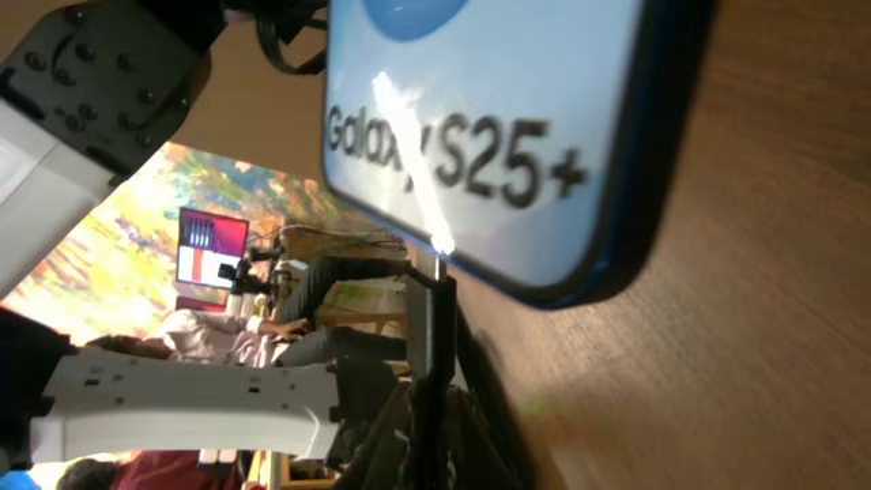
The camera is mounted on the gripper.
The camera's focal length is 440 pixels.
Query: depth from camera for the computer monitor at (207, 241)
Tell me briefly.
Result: Along the camera's viewing axis, the computer monitor at (207, 241) is 2263 mm out.
